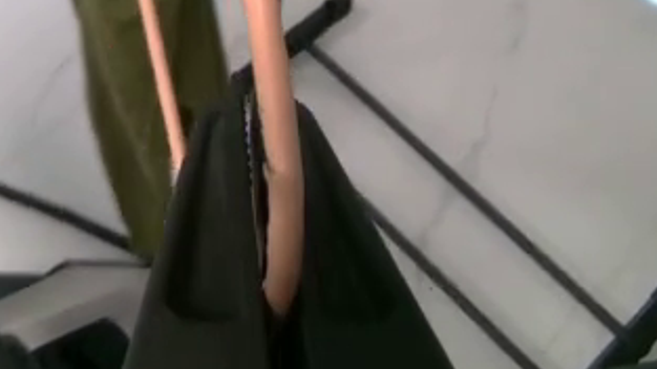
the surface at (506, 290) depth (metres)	1.16
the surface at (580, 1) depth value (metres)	1.36
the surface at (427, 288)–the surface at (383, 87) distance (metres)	0.36
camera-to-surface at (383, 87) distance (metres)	1.26
